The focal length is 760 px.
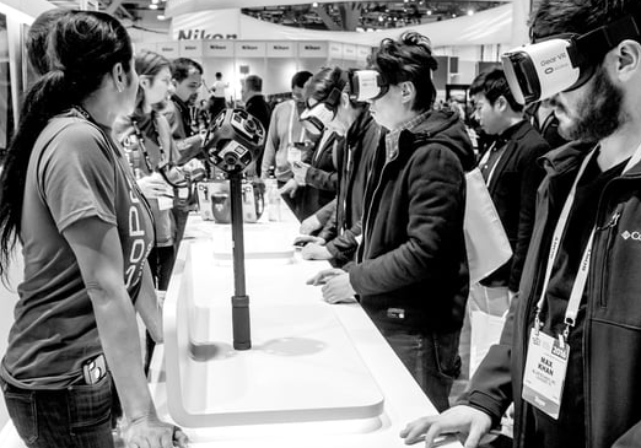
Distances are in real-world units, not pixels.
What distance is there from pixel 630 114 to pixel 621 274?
0.81 ft

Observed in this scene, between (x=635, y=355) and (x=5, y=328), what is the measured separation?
304 centimetres

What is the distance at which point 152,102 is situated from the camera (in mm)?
3697

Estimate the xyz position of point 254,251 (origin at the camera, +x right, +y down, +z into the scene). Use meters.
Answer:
(-0.23, 0.10, 2.67)

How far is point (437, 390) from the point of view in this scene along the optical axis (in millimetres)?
2309

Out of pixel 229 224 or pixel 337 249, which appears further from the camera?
pixel 229 224

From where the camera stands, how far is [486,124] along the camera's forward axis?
3.55 m

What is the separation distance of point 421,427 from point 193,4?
966 cm

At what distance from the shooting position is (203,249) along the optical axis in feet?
9.23

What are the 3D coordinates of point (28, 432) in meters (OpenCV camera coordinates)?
(-0.59, 0.42, 1.50)

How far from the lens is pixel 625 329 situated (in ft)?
3.49

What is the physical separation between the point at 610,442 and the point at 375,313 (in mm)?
1185

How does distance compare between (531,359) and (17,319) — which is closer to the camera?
(531,359)

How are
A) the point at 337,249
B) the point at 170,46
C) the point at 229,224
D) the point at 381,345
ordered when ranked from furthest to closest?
the point at 170,46, the point at 229,224, the point at 337,249, the point at 381,345

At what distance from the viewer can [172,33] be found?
12912mm

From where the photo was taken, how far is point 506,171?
335 cm

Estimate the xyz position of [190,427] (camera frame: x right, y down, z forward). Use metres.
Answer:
(-0.22, 0.34, 1.25)

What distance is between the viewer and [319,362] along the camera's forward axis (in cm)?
149

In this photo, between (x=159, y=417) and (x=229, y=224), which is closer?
(x=159, y=417)

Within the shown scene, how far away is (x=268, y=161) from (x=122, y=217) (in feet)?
16.8

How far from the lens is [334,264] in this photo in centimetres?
284

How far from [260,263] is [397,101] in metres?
0.70

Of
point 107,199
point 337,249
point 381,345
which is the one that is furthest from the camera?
point 337,249
